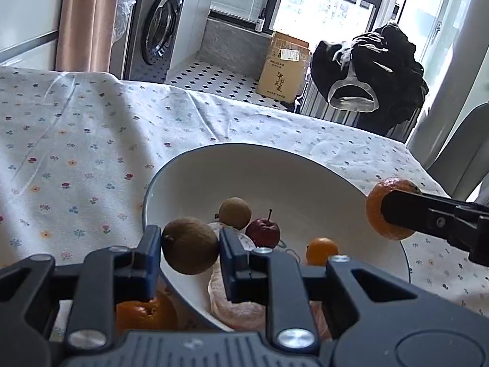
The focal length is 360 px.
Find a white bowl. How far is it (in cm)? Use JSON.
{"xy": [311, 201], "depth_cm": 30.3}
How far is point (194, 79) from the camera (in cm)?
245.9
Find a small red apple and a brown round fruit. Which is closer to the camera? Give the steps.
Small red apple: pixel (263, 231), depth: about 25.0 cm
Brown round fruit: pixel (189, 240), depth: about 13.6 cm
Depths: 13.6 < 25.0
Answer: brown round fruit
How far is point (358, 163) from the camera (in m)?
0.42
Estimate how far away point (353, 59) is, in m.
1.11
